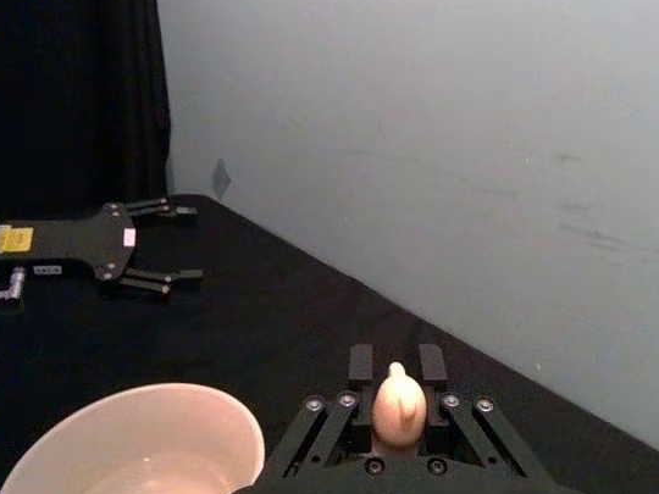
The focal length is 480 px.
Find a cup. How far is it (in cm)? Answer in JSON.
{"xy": [132, 442], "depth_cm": 31.0}
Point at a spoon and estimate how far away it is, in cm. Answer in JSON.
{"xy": [400, 406], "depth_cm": 13.2}
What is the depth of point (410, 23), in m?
0.50
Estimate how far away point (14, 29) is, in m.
0.79
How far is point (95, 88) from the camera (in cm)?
90.5
